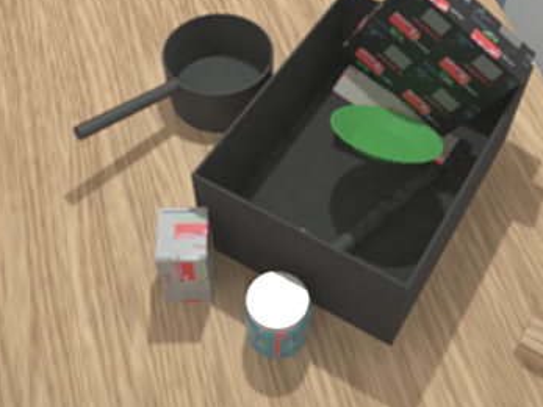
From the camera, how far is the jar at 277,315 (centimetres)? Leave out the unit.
94.9

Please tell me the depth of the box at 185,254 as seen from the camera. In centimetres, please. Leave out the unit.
96.8

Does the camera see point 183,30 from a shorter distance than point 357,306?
no

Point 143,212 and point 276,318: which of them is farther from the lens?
point 143,212

